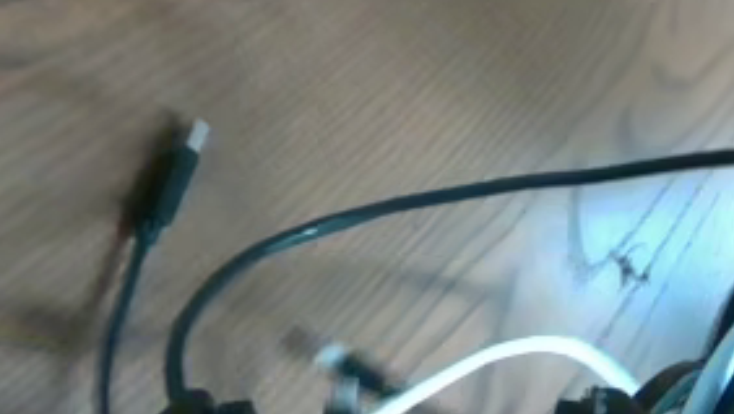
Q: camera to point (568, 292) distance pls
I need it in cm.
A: Point (568, 292) sits about 42.0 centimetres away.
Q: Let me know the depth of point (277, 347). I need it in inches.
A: Its depth is about 11.9 inches.
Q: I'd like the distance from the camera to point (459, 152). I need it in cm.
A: Approximately 38.9 centimetres.
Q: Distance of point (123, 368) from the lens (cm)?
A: It's 26.5 centimetres away.
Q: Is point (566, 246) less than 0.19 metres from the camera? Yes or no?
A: No.
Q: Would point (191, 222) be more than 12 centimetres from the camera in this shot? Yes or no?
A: Yes.
